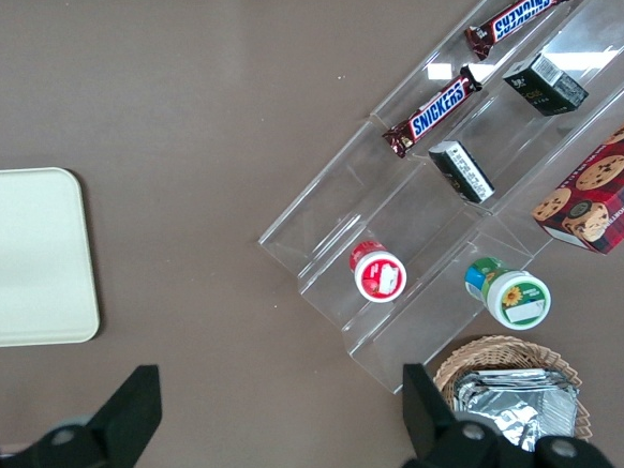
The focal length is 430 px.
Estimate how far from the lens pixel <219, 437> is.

approximately 67.2 centimetres

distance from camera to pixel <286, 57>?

approximately 56.3 centimetres

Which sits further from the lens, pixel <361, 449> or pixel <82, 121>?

pixel <361, 449>

